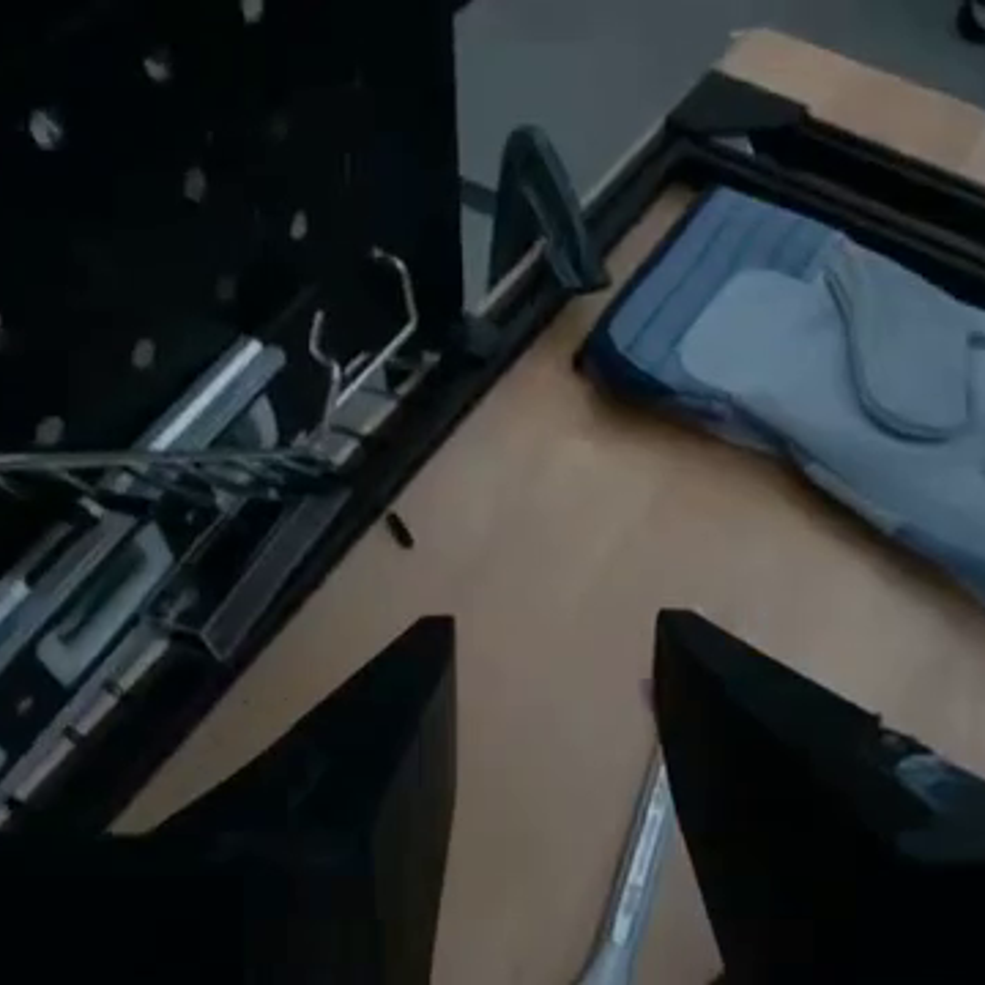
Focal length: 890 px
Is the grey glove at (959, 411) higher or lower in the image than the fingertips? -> higher
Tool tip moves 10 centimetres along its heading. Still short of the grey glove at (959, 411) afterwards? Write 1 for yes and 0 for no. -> 1
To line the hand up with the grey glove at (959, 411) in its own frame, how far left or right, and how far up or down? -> 18.8 centimetres to the right; 3.3 centimetres down
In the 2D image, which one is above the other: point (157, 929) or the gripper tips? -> the gripper tips
